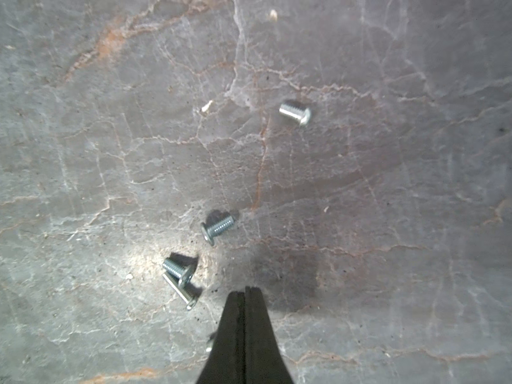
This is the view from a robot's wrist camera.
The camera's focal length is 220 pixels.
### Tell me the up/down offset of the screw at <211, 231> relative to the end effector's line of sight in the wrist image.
up 23 mm

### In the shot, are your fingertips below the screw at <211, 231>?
yes

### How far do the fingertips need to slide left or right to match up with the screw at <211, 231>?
left 17 mm

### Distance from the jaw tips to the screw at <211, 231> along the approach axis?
21 mm

